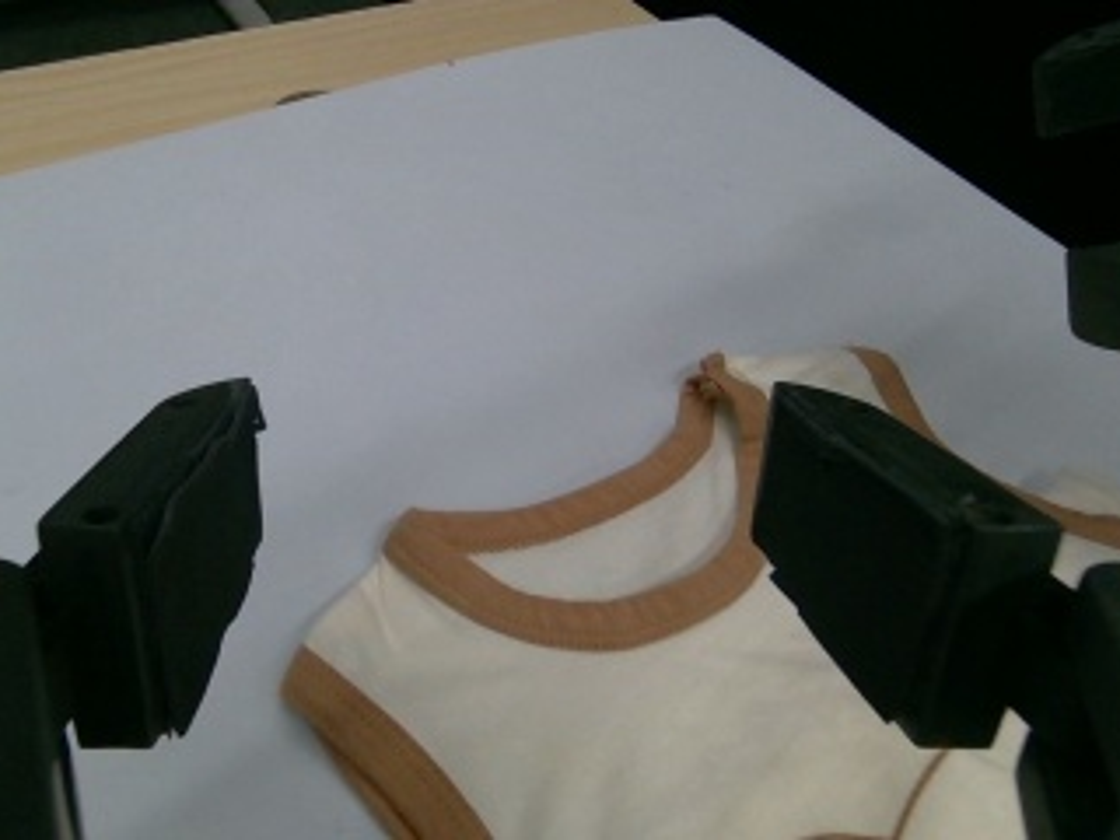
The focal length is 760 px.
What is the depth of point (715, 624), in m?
0.201
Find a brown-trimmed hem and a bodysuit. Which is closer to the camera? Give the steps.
Brown-trimmed hem: at (411, 796), depth ≈ 16.3 cm
Bodysuit: at (565, 680), depth ≈ 18.6 cm
Comparison: 16.3 < 18.6
Answer: brown-trimmed hem
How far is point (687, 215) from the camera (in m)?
0.311
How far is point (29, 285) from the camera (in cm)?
23.3
